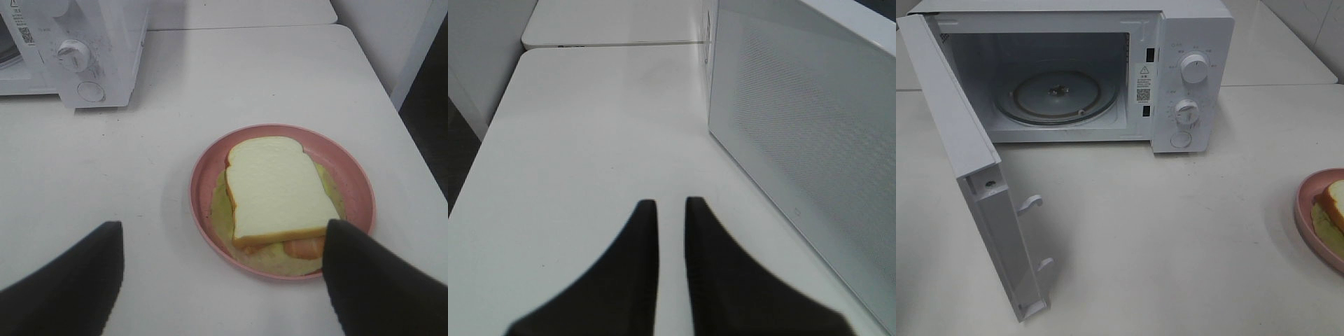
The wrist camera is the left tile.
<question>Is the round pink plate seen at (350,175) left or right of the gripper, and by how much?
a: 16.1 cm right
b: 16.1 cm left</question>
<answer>a</answer>
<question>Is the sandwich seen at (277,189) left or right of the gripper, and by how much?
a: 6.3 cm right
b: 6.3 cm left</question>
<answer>a</answer>
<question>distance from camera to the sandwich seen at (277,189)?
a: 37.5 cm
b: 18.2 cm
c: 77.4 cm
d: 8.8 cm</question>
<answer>a</answer>
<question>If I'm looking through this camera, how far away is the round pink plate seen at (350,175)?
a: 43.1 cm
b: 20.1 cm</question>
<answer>a</answer>
